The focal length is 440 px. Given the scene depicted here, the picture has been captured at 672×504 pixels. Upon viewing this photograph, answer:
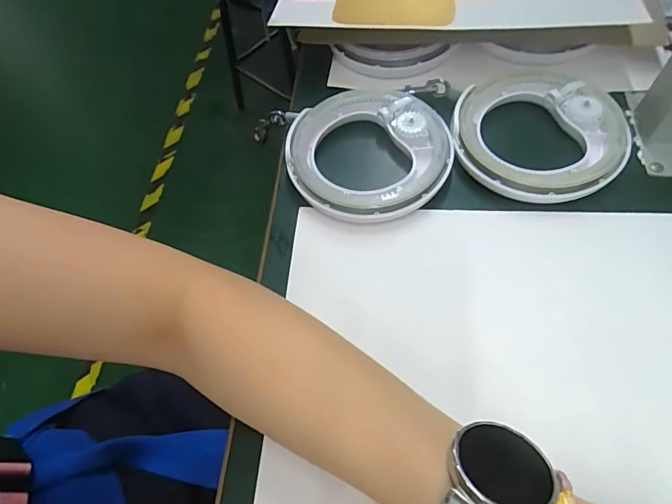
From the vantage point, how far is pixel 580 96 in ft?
1.153

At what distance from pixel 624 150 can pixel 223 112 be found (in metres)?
1.549

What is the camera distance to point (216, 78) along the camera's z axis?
64.49 inches

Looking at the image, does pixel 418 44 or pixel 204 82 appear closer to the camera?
pixel 418 44

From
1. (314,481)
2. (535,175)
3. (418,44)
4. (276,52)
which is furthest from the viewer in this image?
(276,52)

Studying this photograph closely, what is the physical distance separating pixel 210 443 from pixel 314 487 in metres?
0.176

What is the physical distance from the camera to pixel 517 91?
372mm

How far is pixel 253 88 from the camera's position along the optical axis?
4.852ft

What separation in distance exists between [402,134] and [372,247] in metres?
0.101

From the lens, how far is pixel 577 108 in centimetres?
35.0

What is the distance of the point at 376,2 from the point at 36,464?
487 mm

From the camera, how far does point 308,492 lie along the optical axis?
26.0 cm

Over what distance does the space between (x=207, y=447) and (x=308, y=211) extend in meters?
0.235

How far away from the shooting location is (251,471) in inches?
10.55

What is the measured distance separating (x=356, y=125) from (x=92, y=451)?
0.346m

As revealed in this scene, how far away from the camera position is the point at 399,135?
361 millimetres

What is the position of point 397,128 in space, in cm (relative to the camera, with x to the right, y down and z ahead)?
(5.1, -10.2, 36.2)

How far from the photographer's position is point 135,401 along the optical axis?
432 millimetres

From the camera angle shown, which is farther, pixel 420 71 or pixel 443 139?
pixel 420 71

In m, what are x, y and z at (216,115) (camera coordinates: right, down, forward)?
(-0.433, -0.496, 1.586)

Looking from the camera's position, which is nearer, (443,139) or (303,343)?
(303,343)

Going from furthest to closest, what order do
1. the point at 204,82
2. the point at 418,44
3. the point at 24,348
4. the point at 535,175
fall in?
the point at 204,82 > the point at 418,44 > the point at 535,175 > the point at 24,348

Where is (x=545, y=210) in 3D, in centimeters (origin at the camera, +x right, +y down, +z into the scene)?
(15.8, -3.1, 32.8)
